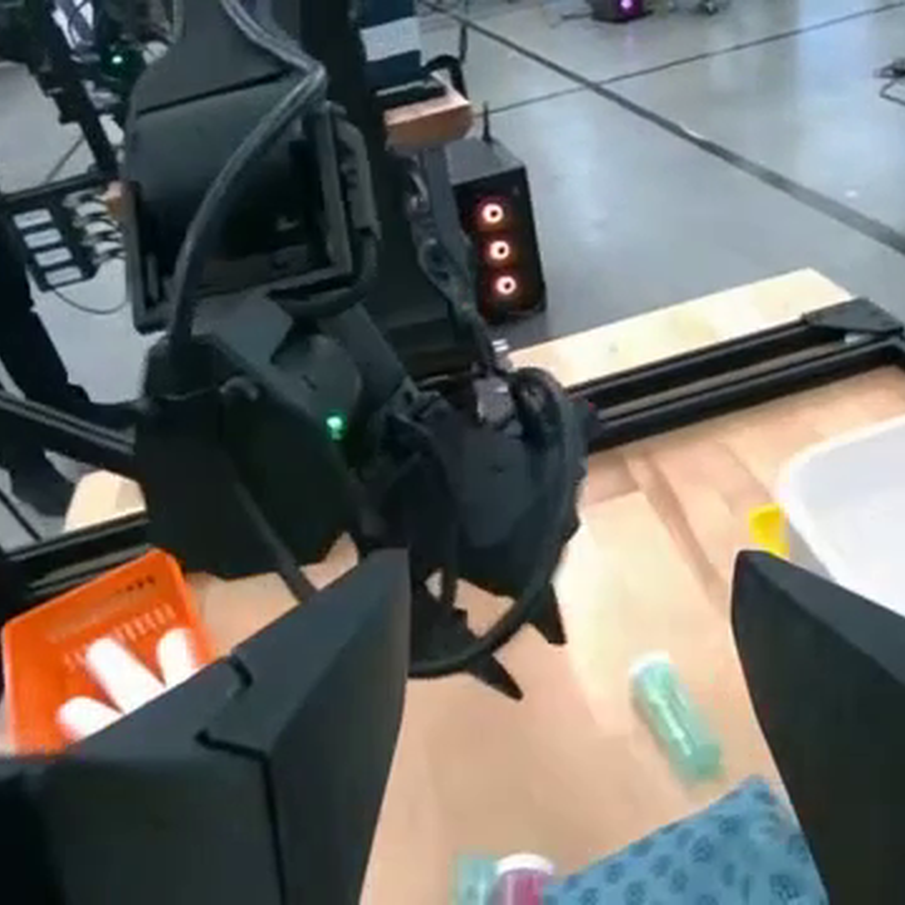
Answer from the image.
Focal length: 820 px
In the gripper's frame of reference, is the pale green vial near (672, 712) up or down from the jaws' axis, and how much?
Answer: Down: 9.2 inches.
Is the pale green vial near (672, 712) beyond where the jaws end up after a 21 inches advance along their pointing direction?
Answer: No.
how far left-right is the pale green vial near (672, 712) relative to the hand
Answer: Right: 3.1 inches.
